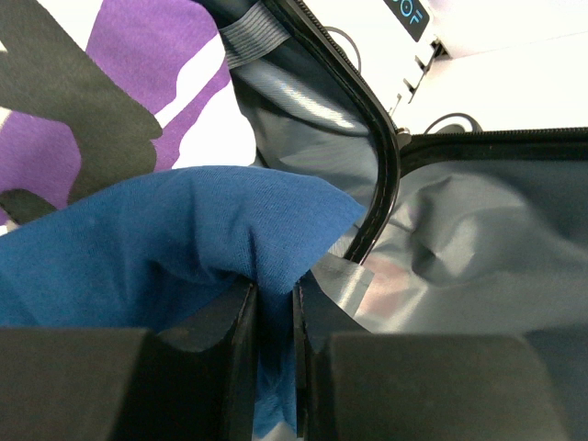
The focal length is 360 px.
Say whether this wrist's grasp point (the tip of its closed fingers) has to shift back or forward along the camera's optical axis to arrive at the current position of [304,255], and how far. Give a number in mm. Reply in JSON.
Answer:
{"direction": "back", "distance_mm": 38}

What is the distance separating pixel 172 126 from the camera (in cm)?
16.6

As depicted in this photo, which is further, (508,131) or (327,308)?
(508,131)

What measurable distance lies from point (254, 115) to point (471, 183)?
0.157 meters

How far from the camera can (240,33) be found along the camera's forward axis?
194mm

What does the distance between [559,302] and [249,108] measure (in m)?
0.229

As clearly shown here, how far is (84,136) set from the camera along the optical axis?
151 mm

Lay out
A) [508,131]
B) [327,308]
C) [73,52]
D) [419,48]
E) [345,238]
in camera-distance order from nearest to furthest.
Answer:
[327,308], [73,52], [508,131], [345,238], [419,48]

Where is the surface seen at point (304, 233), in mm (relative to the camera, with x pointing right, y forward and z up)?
(3, 114, -2)

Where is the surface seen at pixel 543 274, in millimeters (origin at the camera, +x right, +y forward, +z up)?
(146, 208, -28)

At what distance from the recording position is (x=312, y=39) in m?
0.183

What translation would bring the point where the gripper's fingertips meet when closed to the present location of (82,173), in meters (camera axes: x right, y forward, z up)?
(-0.086, 0.007, 0.040)

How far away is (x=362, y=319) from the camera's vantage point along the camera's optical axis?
10.23 inches

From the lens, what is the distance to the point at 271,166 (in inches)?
11.06

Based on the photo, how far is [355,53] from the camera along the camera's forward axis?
32.1cm

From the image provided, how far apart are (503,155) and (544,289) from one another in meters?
0.082

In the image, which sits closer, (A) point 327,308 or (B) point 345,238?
(A) point 327,308

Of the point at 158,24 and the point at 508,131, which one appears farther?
the point at 508,131

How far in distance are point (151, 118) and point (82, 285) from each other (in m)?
0.077

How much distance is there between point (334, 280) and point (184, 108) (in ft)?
0.447

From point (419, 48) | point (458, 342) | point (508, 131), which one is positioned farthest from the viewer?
point (419, 48)

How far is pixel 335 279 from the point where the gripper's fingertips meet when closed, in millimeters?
92

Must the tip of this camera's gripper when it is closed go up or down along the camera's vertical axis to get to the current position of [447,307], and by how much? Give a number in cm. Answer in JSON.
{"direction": "down", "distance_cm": 4.1}

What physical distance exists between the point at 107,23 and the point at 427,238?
0.222 meters

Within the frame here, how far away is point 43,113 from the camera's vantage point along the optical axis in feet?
0.466

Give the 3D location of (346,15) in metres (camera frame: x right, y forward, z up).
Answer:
(0.045, 0.306, 0.181)

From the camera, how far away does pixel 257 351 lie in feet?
0.371
